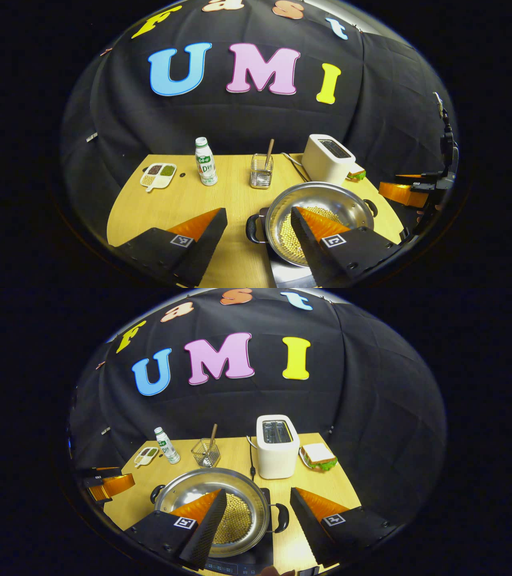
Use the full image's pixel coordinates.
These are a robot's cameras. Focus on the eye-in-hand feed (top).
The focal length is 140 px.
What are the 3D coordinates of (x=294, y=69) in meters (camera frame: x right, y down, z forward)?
(0.206, -0.459, 0.592)

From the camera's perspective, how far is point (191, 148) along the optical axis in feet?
2.322

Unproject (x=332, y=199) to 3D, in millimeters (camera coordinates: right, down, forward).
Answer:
(213, 171, 298)

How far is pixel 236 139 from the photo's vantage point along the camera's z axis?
74.7 cm

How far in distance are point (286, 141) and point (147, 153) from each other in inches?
34.33

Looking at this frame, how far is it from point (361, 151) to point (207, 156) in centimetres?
106.6

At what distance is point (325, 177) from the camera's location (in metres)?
0.412

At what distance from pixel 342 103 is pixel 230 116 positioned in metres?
0.750

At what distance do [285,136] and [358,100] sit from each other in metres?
0.714

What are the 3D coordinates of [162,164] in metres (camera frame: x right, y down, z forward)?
(-0.450, 0.107, 0.520)

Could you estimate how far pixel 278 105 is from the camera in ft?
2.260

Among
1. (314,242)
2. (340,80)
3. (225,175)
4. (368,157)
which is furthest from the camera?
(368,157)

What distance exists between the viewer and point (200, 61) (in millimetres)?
487

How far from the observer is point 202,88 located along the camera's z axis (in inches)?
22.25

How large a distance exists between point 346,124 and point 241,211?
3.255 ft

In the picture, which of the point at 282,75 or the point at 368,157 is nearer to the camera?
the point at 282,75

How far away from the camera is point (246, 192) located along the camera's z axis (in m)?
0.449

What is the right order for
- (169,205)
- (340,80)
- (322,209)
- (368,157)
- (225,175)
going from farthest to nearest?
(368,157)
(340,80)
(225,175)
(169,205)
(322,209)

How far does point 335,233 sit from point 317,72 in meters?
0.834

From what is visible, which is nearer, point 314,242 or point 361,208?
point 314,242

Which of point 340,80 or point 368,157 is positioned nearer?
point 340,80

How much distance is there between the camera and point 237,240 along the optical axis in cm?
26.9

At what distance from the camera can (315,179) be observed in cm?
47.0
